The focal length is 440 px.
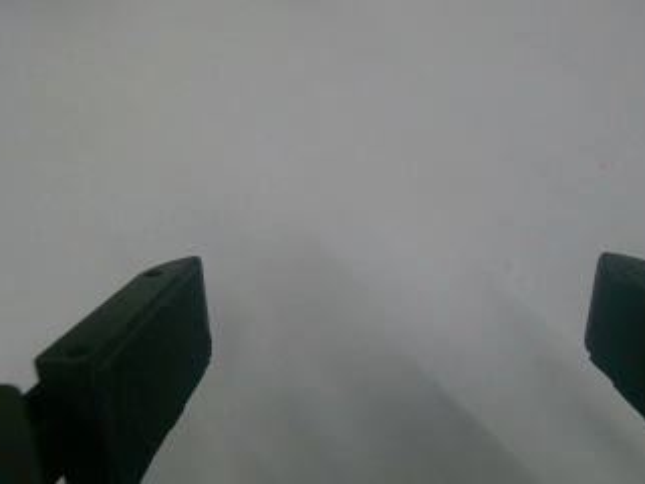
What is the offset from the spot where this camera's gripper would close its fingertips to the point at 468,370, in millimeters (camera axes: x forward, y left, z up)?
(16, -25, -32)

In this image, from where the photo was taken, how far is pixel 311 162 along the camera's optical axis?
168 millimetres

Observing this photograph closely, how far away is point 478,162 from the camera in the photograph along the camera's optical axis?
0.585 feet

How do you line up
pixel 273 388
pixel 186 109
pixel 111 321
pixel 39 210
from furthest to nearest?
pixel 186 109 > pixel 39 210 > pixel 273 388 > pixel 111 321

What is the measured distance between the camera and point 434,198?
0.539ft

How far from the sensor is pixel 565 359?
13.2cm

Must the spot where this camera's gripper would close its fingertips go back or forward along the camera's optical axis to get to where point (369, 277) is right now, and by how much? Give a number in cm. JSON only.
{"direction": "forward", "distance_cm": 3.1}

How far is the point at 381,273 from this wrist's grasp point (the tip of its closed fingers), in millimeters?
33

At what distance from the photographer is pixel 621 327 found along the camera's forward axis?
0.078 m

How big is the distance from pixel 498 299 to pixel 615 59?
19.5cm

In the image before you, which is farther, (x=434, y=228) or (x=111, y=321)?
(x=434, y=228)

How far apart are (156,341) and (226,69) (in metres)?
0.152

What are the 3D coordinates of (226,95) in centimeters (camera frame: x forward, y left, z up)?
(18.5, 3.9, 6.1)

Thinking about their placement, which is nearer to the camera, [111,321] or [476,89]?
[111,321]

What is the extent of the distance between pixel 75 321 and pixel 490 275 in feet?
0.419

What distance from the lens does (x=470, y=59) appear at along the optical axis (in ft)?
0.729

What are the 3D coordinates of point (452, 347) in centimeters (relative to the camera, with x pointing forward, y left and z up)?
(13.1, -4.0, -3.2)

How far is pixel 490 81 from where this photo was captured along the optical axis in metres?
0.212

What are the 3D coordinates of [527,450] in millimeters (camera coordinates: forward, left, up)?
(116, -57, -58)

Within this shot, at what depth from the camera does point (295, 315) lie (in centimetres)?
13.2

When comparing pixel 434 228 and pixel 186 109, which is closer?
pixel 434 228

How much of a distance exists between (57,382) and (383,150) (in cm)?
14.2

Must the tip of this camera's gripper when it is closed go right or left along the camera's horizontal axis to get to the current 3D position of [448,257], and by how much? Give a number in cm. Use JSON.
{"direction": "right", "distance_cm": 2.5}

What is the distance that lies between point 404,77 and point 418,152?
0.165 ft

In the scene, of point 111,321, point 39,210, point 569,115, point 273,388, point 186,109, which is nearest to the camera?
point 111,321

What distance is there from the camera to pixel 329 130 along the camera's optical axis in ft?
0.589

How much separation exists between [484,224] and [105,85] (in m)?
0.158
